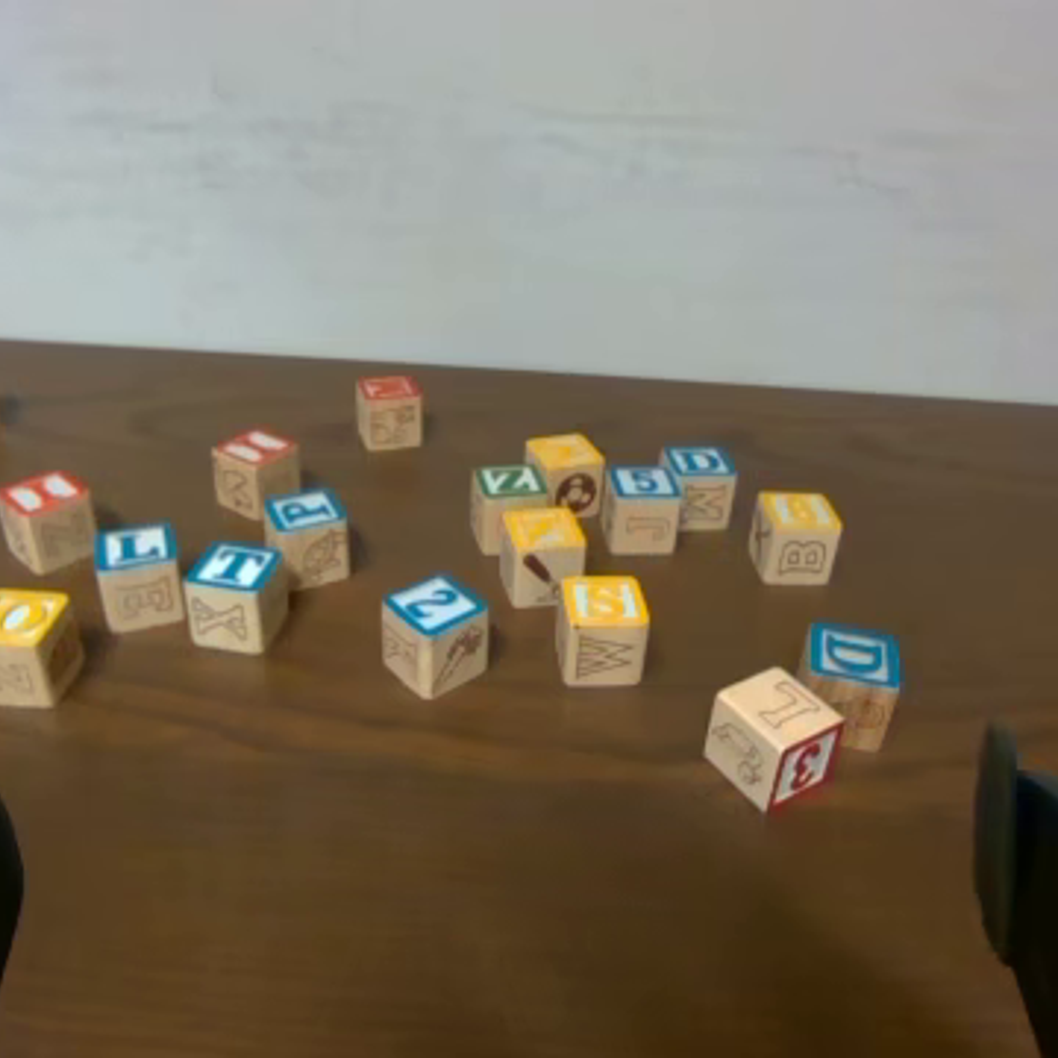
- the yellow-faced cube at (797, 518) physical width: 37 mm
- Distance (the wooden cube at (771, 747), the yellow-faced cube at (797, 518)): 137 mm
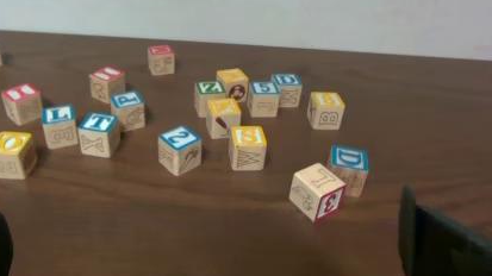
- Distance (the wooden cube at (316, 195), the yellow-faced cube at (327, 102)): 136 mm
